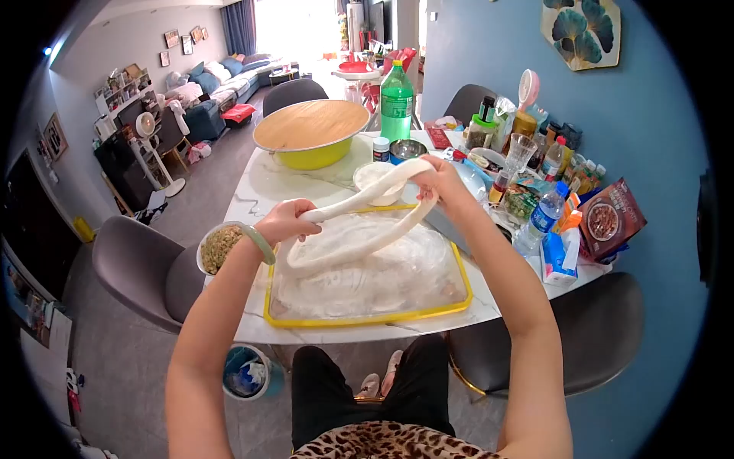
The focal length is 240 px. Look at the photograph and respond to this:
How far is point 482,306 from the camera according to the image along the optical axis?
431mm

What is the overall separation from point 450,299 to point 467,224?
7.15 inches

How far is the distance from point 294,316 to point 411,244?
0.986 feet

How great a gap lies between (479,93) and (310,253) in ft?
4.734

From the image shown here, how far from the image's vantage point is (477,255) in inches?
13.07

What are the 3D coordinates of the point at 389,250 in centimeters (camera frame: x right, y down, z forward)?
(7.1, 5.1, 52.0)

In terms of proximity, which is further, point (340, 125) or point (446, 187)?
point (340, 125)

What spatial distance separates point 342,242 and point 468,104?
129.4 cm

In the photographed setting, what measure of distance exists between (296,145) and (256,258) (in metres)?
0.413

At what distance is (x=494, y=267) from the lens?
30.0cm

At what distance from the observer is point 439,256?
50.4cm

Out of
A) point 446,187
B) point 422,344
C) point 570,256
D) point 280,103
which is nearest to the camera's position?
point 446,187

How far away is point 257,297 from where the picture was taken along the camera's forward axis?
0.480m

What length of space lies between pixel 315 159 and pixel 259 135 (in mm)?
207

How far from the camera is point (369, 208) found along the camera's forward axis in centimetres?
60.5

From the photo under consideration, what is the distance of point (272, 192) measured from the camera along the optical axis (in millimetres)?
688

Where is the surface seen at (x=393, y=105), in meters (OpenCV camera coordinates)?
(0.112, -0.375, 0.645)

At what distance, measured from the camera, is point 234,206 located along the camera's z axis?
671 millimetres

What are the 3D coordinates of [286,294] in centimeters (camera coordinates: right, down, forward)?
(-14.8, 14.0, 46.2)

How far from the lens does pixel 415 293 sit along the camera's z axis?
0.452 metres

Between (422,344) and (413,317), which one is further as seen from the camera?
(422,344)

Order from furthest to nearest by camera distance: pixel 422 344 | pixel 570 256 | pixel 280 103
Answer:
pixel 280 103 → pixel 422 344 → pixel 570 256
